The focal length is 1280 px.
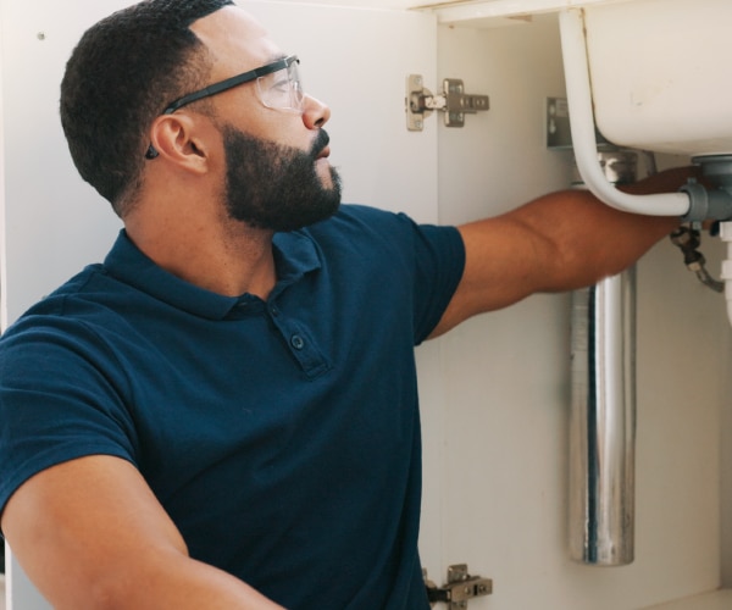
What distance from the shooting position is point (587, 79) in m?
1.36

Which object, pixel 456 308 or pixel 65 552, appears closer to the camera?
pixel 65 552

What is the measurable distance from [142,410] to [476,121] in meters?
0.62

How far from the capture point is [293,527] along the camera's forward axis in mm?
1235

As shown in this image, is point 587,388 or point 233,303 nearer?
point 233,303

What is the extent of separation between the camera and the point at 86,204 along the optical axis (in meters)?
1.27

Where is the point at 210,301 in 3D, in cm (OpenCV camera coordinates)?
(-15, 0, 122)

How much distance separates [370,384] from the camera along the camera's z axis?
130 centimetres

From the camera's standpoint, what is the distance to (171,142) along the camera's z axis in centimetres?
123

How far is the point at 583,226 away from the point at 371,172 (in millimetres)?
251

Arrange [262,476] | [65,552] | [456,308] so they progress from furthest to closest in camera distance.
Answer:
[456,308] → [262,476] → [65,552]

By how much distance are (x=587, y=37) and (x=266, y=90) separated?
0.35 m

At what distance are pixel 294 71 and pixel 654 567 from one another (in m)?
0.92

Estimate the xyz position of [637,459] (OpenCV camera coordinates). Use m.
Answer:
(0.37, 0.21, 1.76)

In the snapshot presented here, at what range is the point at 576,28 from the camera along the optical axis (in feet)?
4.44

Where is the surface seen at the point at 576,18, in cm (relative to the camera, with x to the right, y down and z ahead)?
(22, -30, 135)

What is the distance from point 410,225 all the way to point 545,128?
30cm

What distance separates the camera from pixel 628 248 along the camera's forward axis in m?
1.50

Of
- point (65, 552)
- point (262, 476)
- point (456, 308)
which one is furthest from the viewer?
point (456, 308)

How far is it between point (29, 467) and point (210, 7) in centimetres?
49

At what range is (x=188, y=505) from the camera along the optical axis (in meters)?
1.17

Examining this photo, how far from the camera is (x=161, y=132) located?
4.04 ft
